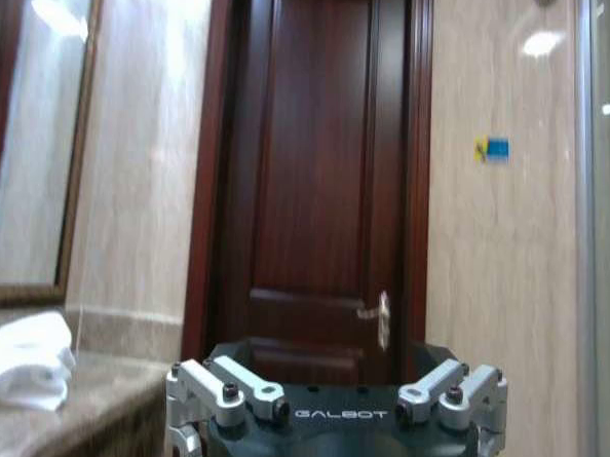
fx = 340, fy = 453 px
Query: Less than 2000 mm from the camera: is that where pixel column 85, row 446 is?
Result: yes
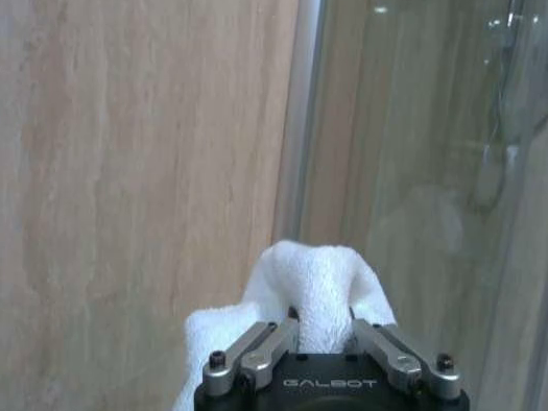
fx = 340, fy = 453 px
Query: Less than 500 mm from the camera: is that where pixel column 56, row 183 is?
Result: yes
